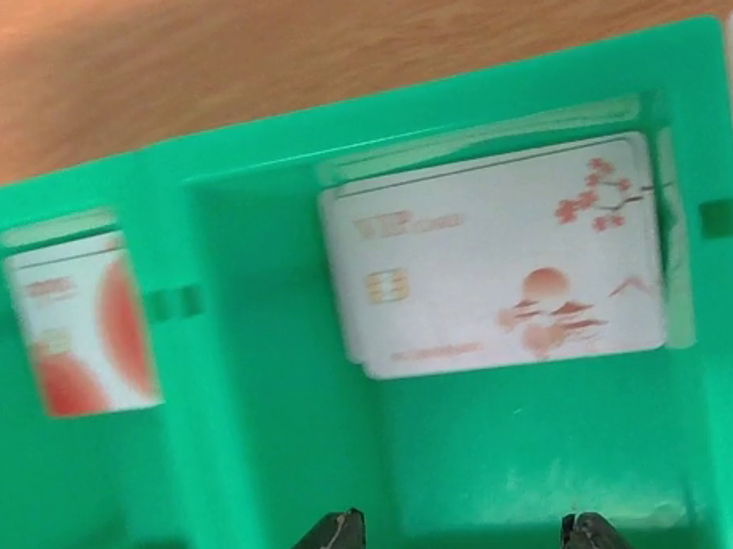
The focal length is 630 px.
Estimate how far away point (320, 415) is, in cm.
17.5
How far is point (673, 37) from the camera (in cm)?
10.5
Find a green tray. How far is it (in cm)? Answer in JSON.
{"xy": [109, 533], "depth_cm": 24.5}
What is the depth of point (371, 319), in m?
0.185
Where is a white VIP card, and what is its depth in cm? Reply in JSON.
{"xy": [511, 259], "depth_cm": 17.3}
